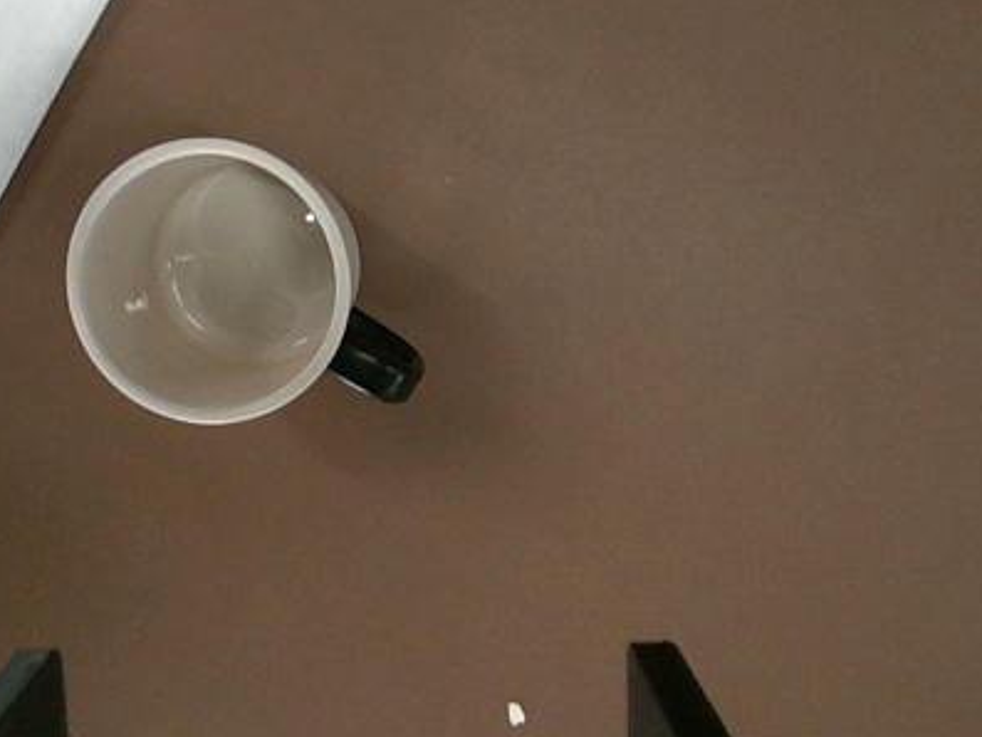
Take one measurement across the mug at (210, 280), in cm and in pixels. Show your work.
Actual size ≈ 9.8 cm
Endpoints: (68, 298), (357, 262)
Size in pixels = √((357 - 68)² + (298 - 262)²) = 291 px
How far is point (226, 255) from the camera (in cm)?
39.9
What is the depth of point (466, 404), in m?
0.403
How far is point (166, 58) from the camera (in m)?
0.391
